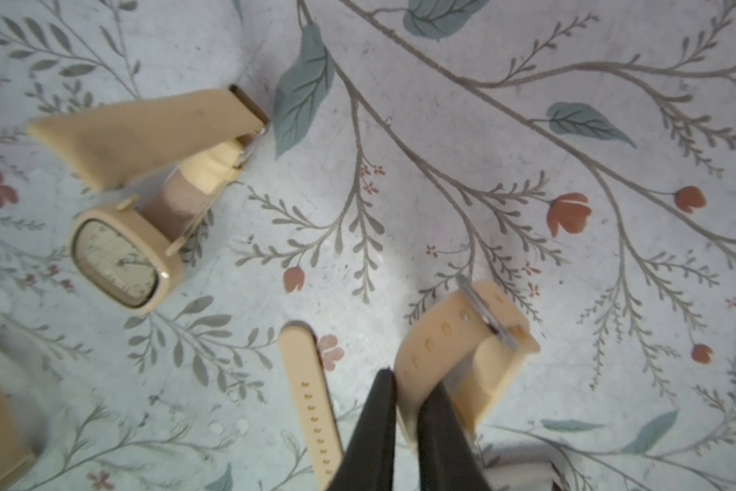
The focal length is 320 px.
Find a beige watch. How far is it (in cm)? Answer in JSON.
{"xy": [296, 340], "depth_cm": 12.5}
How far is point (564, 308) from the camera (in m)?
0.123
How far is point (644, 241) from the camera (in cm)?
11.6
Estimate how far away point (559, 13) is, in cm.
9.7
